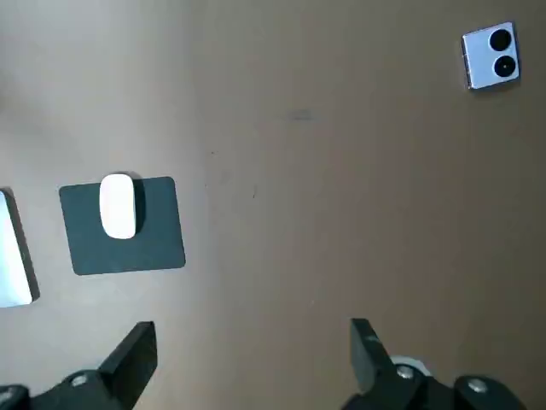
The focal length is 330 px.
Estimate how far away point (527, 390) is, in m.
0.603
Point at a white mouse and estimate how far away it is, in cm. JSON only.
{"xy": [116, 201], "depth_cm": 55.6}
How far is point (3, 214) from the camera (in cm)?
58.4
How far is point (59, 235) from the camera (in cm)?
59.3
